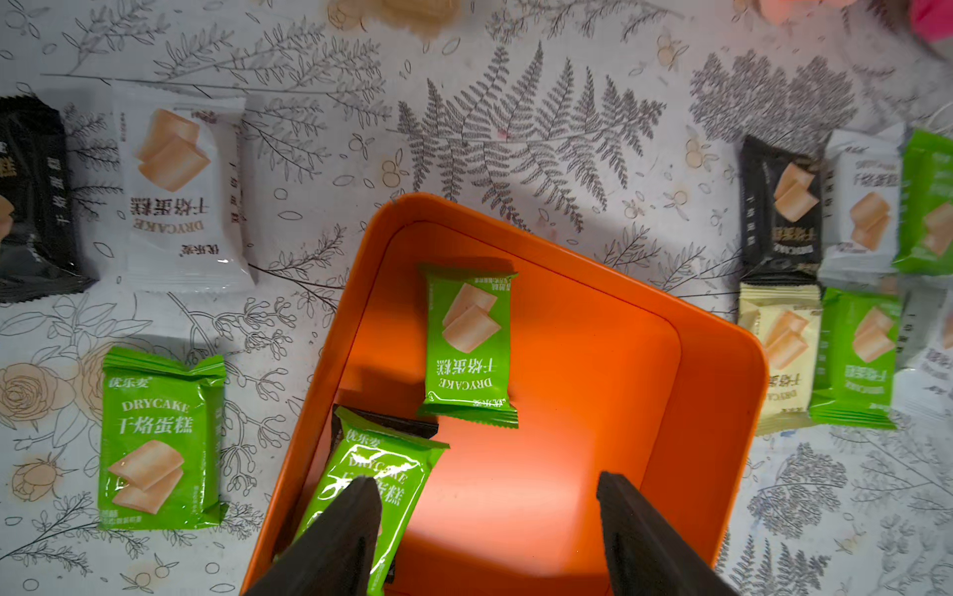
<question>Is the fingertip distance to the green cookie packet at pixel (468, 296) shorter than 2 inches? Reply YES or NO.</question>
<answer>NO.</answer>
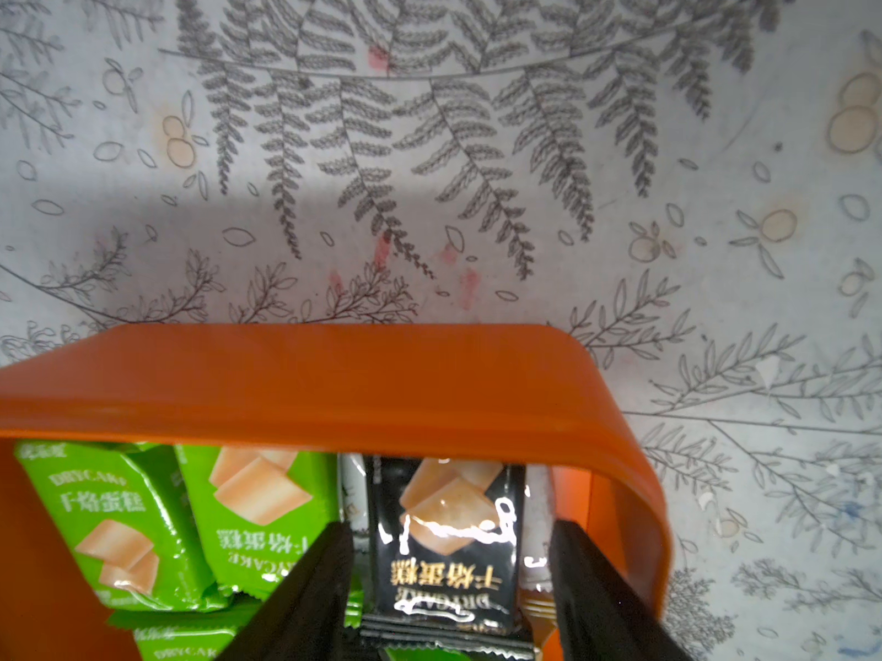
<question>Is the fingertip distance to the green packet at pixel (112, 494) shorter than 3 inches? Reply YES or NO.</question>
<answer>NO.</answer>
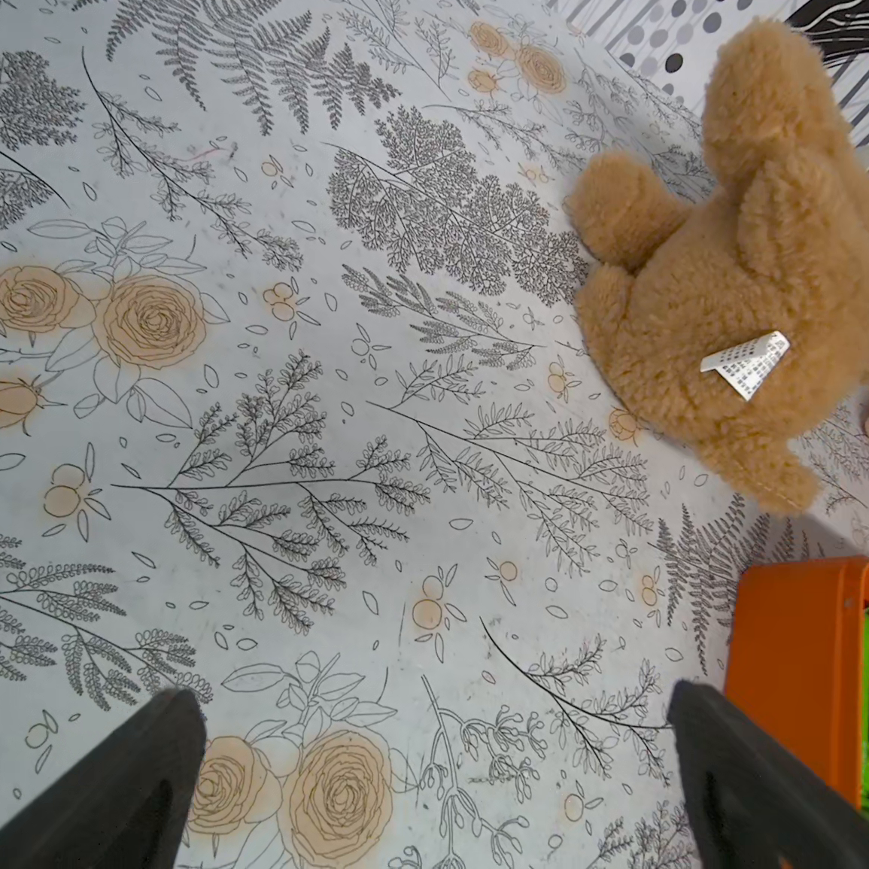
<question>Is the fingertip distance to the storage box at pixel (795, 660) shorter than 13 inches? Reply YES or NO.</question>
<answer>YES.</answer>
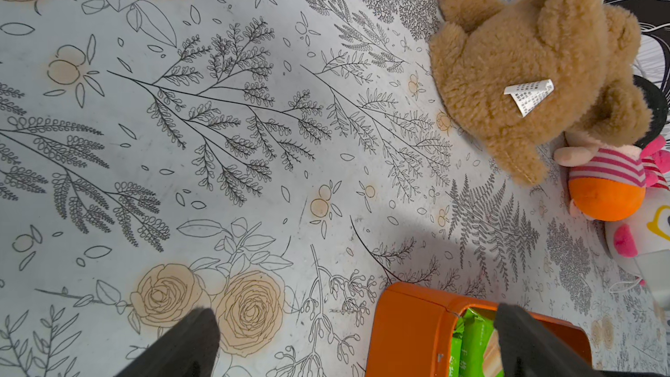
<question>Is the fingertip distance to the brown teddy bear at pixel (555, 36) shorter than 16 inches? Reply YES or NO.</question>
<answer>YES.</answer>
